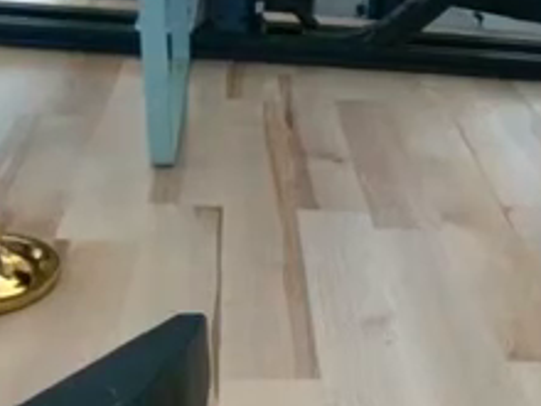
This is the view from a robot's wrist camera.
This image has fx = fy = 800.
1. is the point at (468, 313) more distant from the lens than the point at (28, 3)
No.
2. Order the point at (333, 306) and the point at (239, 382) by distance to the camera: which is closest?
point at (239, 382)
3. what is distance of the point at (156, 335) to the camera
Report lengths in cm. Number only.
9.9
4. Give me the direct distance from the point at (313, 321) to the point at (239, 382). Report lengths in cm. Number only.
5.6
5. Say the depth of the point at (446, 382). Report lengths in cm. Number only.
33.5
